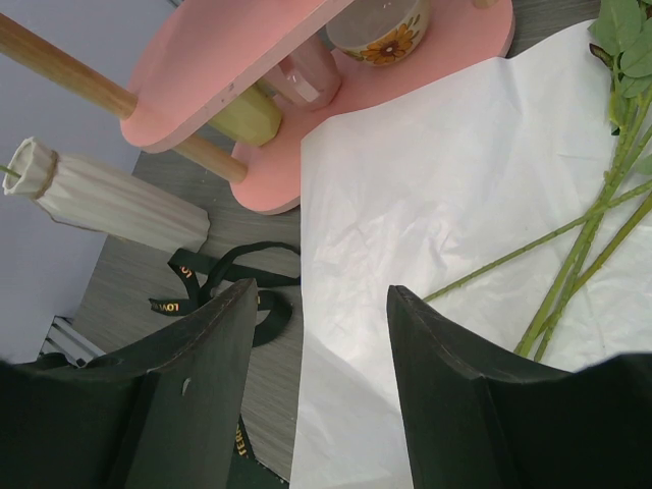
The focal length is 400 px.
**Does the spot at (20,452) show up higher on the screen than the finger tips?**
No.

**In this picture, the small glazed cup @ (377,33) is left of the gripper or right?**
Right.

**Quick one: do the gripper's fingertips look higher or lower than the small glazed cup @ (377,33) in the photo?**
Lower.

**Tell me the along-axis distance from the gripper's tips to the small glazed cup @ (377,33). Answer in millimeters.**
329 mm.

